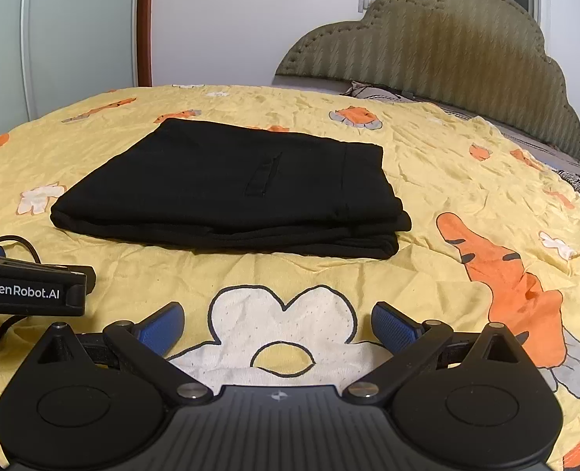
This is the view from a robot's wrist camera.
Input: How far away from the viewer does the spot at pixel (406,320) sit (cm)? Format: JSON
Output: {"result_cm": 10.3}
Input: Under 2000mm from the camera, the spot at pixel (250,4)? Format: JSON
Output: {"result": true}
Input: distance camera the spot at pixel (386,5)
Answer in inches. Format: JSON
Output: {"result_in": 38.9}
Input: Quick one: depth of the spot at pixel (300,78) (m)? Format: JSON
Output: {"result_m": 1.304}
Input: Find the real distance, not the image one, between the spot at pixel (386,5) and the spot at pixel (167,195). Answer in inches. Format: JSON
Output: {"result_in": 56.2}
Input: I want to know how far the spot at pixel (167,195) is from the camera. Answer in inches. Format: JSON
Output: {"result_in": 7.7}
